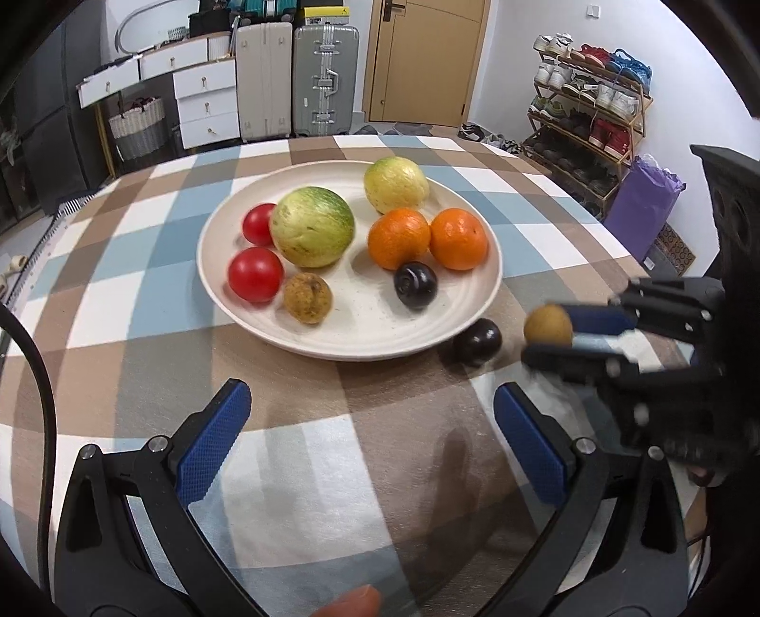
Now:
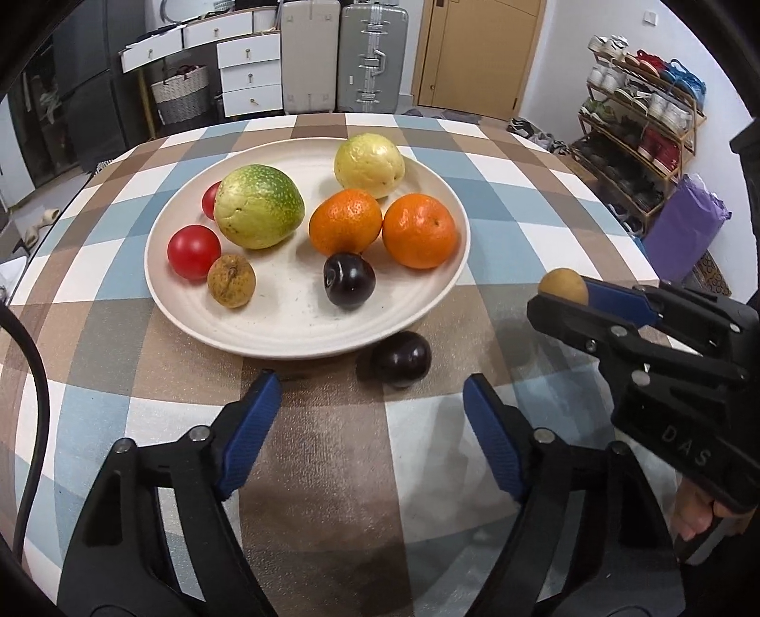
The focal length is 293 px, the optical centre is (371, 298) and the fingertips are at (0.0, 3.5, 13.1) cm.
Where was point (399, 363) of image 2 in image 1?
[480, 342]
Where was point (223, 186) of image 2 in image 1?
[287, 207]
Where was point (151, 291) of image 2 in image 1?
[226, 316]
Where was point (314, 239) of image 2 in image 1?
[377, 253]
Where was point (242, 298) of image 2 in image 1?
[326, 311]
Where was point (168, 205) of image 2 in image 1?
[206, 230]
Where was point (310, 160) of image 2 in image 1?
[333, 182]
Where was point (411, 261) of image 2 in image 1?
[458, 264]
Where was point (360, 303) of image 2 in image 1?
[428, 304]
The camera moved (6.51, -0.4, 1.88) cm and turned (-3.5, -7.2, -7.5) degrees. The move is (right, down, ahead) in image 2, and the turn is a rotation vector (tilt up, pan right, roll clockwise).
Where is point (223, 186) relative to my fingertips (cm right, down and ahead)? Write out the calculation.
Same point in image 1: (287, 207)
Lens distortion: too large to triangulate
Depth by eye ≈ 14.8 cm
Right of the camera ≈ -8.7 cm
Down from the camera ≈ -6.6 cm
From the fingertips = (right, down, depth) − fingertips = (-8.7, -6.6, 14.8) − (0.0, 3.5, 13.1) = (-8.7, -10.1, 1.7) cm
Would the fingertips close on that exact spot? no
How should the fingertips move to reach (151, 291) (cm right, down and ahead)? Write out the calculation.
Same point in image 1: (226, 316)
Lens distortion: too large to triangulate
Depth by eye ≈ 12.4 cm
Right of the camera ≈ -11.8 cm
Down from the camera ≈ -0.4 cm
From the fingertips = (right, down, depth) − fingertips = (-11.8, -0.4, 12.4) − (0.0, 3.5, 13.1) = (-11.8, -3.9, -0.7) cm
Would the fingertips close on that exact spot? no
